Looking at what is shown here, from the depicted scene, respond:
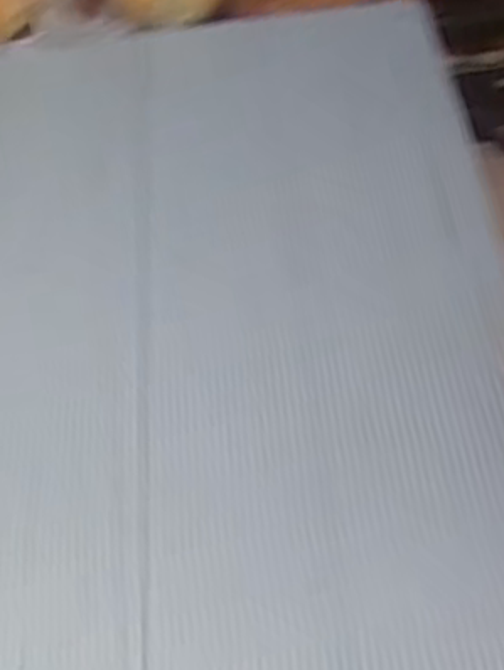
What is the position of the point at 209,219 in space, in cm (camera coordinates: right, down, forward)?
(-3.9, -10.7, 94.5)

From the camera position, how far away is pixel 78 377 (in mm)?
915

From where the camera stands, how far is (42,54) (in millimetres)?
870

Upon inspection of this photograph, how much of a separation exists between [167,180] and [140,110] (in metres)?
0.071

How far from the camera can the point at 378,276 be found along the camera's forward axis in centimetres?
98.9

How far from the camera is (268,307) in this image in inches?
38.16

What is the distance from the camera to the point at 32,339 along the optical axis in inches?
35.19

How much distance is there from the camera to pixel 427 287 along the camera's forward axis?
3.251 ft

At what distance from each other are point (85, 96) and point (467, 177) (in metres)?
0.368

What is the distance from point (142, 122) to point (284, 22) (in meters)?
0.151

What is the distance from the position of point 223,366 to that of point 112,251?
14.5cm

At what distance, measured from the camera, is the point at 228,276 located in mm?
950

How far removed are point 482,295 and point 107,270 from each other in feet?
1.156

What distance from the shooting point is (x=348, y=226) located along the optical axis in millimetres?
978

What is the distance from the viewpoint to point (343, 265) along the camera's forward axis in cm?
98.3

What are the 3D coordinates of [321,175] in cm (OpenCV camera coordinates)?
(6.4, -14.9, 96.2)

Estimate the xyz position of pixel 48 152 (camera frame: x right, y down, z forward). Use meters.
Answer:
(-0.180, -0.162, 0.895)

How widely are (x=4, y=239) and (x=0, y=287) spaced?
0.043 metres
